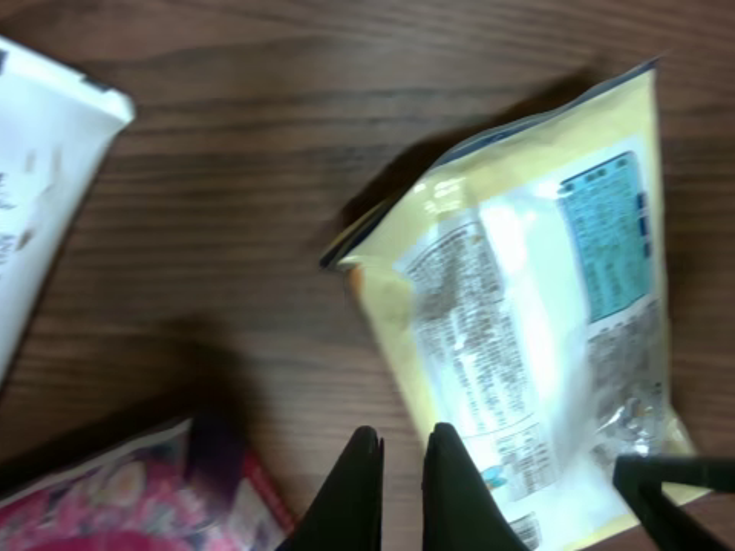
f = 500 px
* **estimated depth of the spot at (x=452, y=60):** 19.1 centimetres
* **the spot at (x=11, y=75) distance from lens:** 15.9 centimetres
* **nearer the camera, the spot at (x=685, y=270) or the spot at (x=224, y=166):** the spot at (x=224, y=166)
